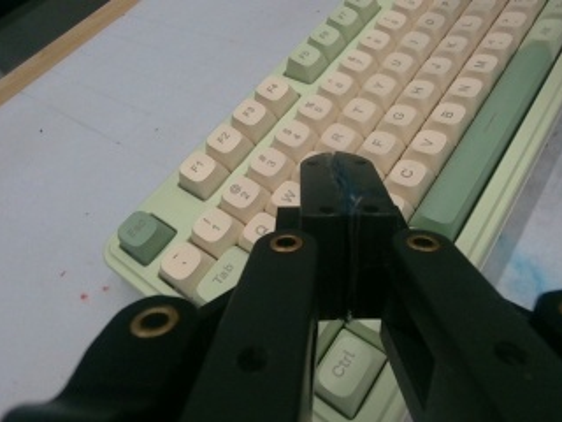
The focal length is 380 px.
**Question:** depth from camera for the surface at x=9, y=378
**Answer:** Somewhere near 18.8 centimeters.

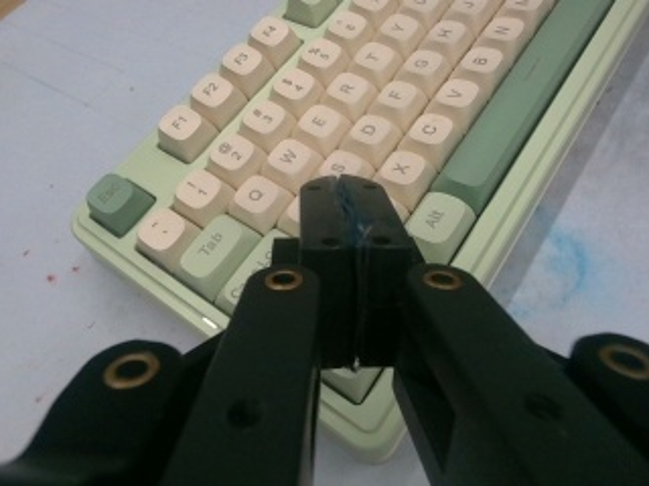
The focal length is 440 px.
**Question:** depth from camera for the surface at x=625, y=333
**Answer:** Somewhere near 13.7 centimeters.

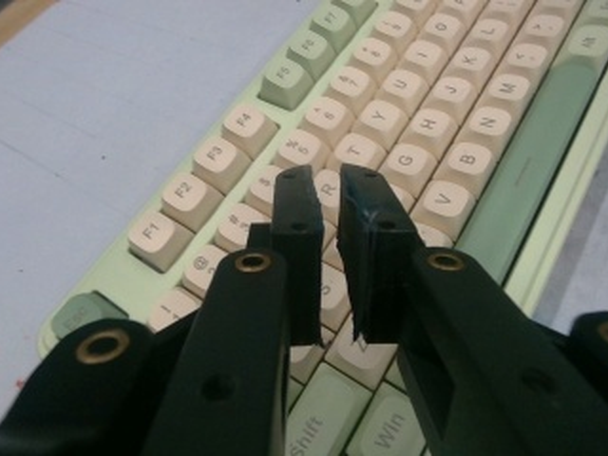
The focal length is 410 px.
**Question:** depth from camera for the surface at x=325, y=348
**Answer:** Somewhere near 12.6 centimeters.

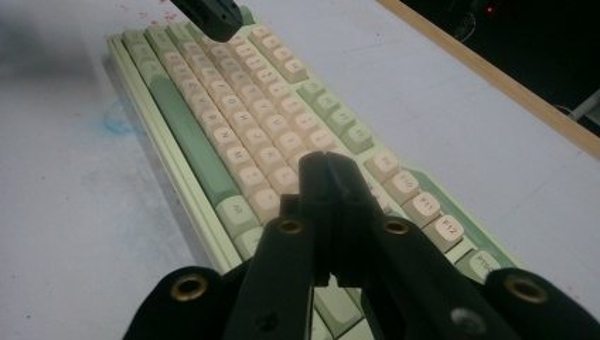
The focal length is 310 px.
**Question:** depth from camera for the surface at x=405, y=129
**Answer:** Somewhere near 29.6 centimeters.

